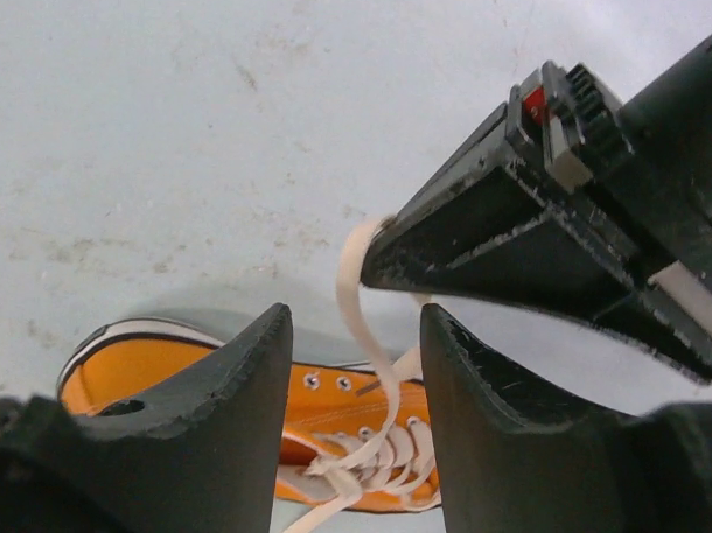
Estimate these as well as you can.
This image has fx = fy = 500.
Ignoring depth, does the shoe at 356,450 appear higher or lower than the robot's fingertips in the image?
lower
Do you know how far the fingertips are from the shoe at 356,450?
4.3 inches
